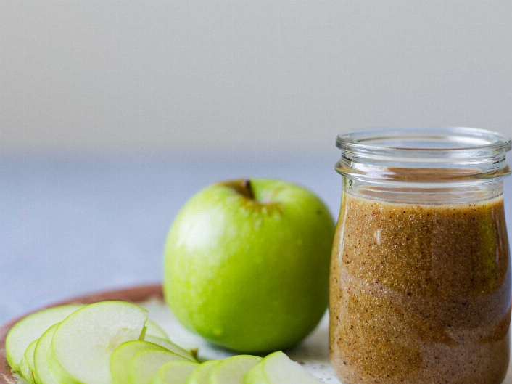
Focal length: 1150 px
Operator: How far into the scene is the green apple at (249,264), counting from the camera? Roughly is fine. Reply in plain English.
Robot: Its depth is about 48 cm.
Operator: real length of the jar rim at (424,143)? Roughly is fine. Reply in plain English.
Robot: Around 7 cm long.
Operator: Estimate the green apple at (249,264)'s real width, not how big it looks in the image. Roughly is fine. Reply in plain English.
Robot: Around 7 cm, I'd say.
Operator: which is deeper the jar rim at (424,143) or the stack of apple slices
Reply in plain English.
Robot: The jar rim is farther.
